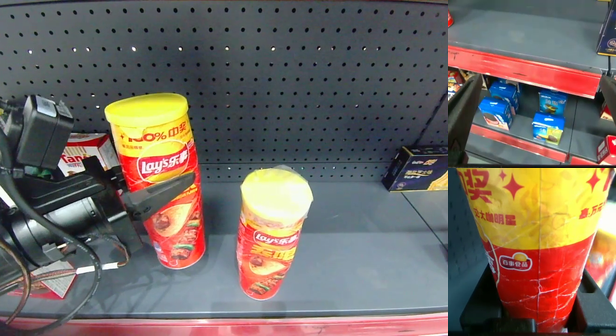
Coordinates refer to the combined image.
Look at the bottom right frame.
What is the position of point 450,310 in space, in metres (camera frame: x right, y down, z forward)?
(-0.157, 0.112, 0.279)

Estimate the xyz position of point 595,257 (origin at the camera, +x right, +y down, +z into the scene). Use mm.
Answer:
(68, 6, 168)

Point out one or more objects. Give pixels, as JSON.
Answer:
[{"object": "can", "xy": [539, 238]}]

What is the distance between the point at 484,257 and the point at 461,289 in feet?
0.348

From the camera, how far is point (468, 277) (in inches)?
13.50

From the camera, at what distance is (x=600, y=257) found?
0.543ft

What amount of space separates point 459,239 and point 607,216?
271mm

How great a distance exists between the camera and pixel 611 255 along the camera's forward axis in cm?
15.8

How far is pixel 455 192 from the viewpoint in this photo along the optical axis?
0.859 feet

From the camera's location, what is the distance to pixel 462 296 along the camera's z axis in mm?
304

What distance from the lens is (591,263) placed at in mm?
176

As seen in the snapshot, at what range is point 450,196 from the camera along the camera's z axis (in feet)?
0.840

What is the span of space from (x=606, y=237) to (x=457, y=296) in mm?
294

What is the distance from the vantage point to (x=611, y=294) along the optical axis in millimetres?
351
